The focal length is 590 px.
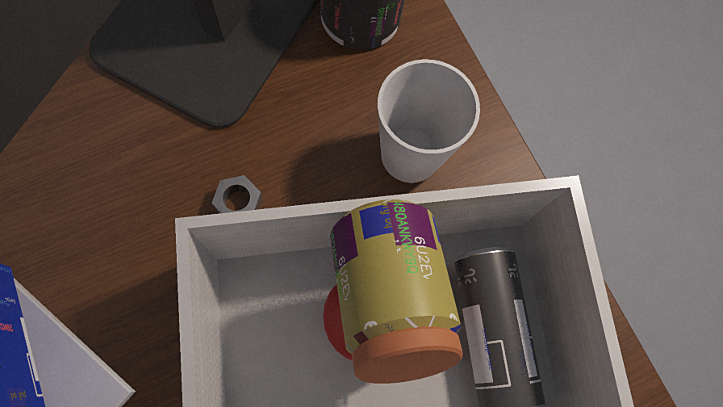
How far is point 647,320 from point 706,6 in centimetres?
98.6

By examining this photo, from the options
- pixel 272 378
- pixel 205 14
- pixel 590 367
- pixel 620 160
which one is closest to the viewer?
pixel 590 367

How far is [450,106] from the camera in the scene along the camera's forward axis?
51.5cm

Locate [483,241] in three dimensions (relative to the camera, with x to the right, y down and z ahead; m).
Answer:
(0.114, 0.035, 0.548)

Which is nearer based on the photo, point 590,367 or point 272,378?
point 590,367

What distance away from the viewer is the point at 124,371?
0.50 m

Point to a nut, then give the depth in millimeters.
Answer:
(233,187), 539 millimeters

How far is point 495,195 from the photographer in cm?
43.8

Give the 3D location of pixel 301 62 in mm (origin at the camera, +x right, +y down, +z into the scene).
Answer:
(-61, -142, 593)

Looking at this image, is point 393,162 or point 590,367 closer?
point 590,367

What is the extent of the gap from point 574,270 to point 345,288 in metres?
0.18

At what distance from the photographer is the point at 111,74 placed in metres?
0.57

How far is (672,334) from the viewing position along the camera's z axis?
1.49 m

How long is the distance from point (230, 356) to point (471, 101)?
0.30m

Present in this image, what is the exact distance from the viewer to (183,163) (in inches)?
21.91

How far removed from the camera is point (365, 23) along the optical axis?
551mm

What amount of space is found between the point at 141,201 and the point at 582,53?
1.50 m

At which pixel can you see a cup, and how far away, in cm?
(424,117), 55.2 cm

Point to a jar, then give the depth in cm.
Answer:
(394,293), 36.8 cm

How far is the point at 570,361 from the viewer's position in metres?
0.47
